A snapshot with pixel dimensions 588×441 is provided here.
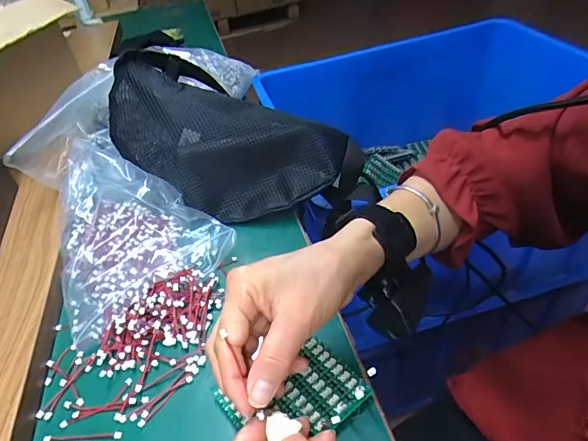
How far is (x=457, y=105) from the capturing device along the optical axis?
132.9 centimetres

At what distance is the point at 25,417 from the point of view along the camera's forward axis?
12.87 inches

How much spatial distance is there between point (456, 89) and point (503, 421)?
106.0 cm

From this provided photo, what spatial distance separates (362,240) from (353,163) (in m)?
0.209

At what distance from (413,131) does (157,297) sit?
3.967 ft

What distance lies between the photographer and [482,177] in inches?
13.49

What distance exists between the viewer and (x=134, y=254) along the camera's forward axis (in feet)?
1.355

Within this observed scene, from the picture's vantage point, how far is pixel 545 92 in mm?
1422

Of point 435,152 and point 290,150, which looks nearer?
point 435,152

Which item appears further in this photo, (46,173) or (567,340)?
(46,173)

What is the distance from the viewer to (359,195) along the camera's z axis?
0.472 m

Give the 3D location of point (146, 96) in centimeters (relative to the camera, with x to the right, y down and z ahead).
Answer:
(-16.9, -14.2, 49.2)

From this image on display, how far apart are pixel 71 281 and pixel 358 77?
32.73 inches

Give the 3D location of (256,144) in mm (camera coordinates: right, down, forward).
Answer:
(-41, -81, 460)

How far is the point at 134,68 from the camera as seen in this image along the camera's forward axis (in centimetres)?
49.6

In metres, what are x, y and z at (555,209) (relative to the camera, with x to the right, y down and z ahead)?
(0.202, -0.009, 0.331)

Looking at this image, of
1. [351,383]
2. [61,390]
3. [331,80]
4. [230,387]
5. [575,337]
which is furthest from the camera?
[331,80]

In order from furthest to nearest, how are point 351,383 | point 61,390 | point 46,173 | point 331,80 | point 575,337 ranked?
point 331,80 → point 46,173 → point 575,337 → point 61,390 → point 351,383

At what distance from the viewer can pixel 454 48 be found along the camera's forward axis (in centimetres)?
100.7

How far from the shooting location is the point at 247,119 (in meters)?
0.465

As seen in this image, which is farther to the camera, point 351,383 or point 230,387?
point 351,383

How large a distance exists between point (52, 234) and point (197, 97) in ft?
0.705

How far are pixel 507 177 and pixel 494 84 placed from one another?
110.2 cm
